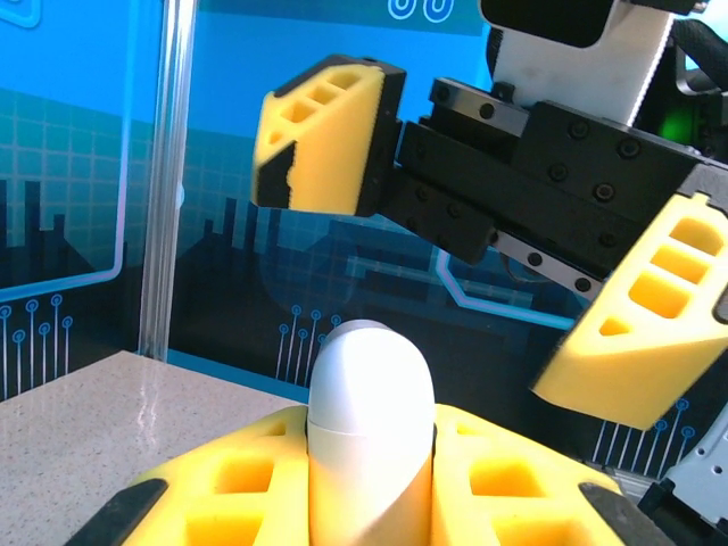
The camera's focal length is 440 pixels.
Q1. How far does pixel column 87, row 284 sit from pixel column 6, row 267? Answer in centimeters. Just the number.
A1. 13.0

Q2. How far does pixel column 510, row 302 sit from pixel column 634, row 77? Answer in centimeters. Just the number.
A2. 56.4

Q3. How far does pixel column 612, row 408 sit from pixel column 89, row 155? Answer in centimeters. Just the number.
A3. 73.8

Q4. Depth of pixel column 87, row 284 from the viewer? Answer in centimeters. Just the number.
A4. 68.5

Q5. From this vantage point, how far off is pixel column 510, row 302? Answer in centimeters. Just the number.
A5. 67.7

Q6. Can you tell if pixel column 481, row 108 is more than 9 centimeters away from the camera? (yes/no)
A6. yes

